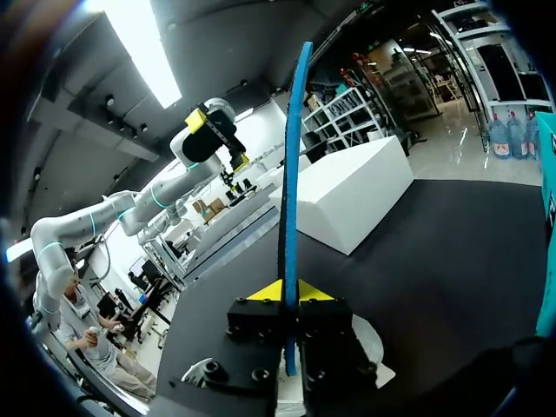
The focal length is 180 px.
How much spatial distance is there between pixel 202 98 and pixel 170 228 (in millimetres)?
3369

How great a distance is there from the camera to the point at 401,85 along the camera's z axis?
11.398ft

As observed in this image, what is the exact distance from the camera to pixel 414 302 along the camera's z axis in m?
0.188

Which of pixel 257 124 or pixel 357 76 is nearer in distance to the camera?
pixel 357 76

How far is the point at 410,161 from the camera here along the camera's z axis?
2.266 meters

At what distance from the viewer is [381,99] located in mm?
2342

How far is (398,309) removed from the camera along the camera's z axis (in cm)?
19.7

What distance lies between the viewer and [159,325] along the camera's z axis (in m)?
2.279

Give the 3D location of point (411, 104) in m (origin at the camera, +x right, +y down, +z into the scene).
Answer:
(3.386, -3.077, 3.629)

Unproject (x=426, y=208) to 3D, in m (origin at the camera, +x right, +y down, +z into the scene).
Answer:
(0.294, -0.013, 0.320)

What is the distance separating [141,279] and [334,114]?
632.2cm

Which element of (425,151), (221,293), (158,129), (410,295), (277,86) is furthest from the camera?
(277,86)

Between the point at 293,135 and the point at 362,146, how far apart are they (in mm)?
484

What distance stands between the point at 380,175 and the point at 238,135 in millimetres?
4651

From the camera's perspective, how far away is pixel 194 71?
224.3cm

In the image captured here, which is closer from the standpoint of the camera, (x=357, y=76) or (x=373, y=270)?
(x=373, y=270)

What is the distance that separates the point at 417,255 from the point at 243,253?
660 millimetres

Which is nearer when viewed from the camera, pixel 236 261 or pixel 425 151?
pixel 236 261

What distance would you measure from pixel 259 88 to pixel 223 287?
17.304 feet

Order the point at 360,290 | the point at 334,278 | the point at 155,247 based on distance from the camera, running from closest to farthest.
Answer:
the point at 360,290 < the point at 334,278 < the point at 155,247

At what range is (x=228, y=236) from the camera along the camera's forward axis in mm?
1202

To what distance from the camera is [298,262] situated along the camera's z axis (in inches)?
18.06

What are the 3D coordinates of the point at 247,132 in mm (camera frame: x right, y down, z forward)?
(-1151, -2128, 4351)
